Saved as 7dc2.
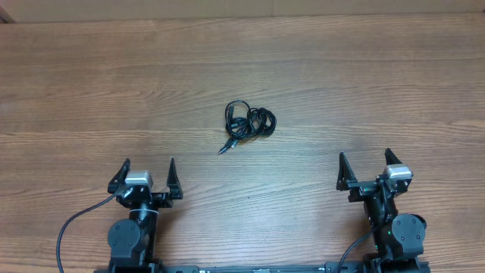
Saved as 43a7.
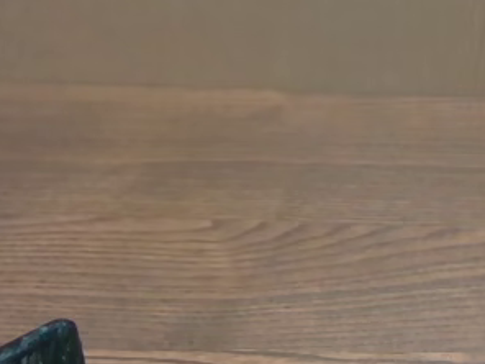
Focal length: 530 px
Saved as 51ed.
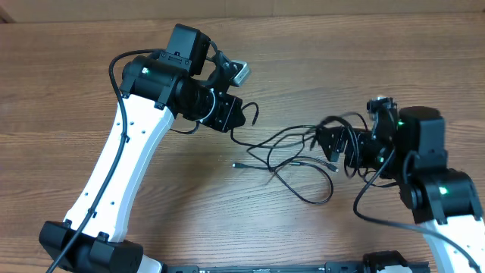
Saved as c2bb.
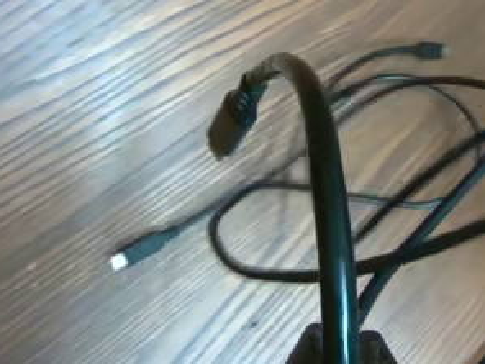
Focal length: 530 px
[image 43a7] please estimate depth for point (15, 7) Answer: 62.8cm
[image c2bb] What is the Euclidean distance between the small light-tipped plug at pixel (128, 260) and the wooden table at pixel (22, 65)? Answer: 12.3cm
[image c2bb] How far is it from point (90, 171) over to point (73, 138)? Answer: 2.1cm
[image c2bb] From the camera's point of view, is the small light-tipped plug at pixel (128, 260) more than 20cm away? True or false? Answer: true
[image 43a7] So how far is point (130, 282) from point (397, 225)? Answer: 19.0cm
